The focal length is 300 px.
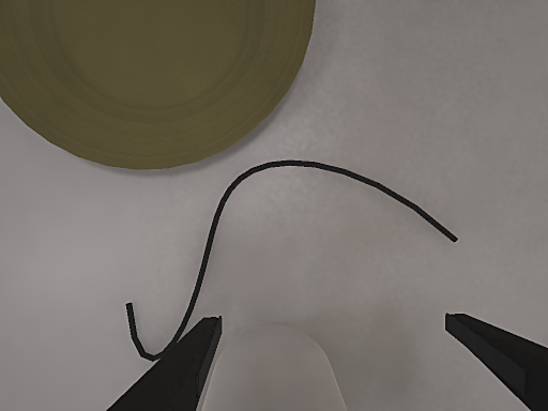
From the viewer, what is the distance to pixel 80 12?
0.17 meters

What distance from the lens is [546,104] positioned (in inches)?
7.43

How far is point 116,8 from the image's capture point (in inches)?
6.92

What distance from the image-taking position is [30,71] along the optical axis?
0.17 meters

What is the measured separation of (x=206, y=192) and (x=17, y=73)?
4.71 inches

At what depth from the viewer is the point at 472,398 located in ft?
0.65

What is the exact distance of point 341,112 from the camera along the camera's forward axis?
7.32 inches

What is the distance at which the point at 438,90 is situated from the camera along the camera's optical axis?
0.612ft

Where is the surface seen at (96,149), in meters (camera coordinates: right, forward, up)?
(-0.098, 0.166, 0.031)

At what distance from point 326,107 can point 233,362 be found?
0.511 ft

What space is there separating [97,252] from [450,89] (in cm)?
24.0

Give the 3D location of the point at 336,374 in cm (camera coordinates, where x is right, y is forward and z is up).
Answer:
(4.0, 19.4, -10.9)

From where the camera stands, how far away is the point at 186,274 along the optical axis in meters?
0.19

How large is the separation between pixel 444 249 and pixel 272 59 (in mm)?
157

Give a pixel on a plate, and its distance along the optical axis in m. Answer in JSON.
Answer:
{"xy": [149, 73], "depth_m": 0.178}
